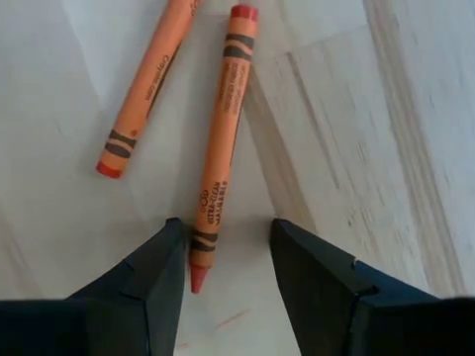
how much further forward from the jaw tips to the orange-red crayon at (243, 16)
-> 6 mm.
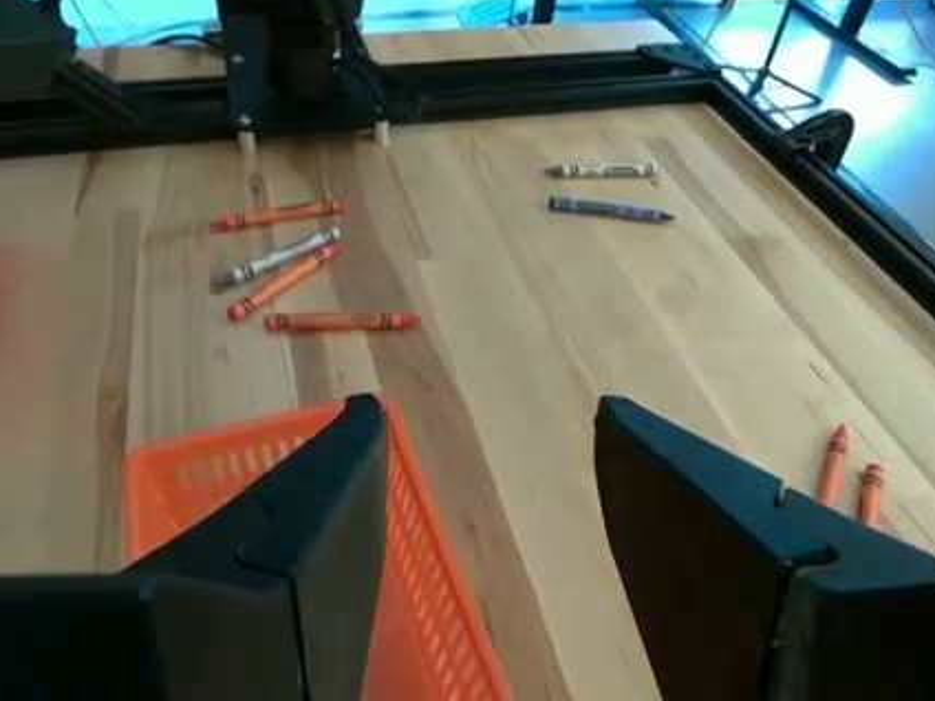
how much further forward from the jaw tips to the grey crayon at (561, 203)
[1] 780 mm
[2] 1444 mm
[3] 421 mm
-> 3
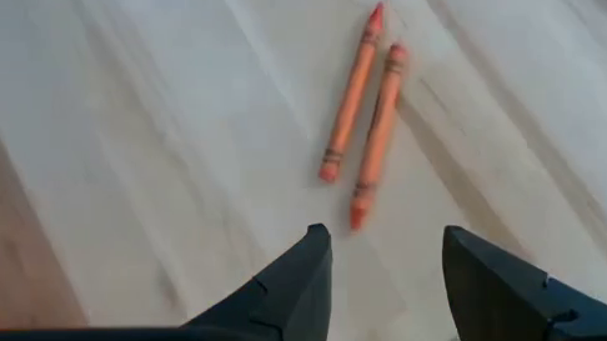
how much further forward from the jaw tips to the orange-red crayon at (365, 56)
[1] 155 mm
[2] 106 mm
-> 2
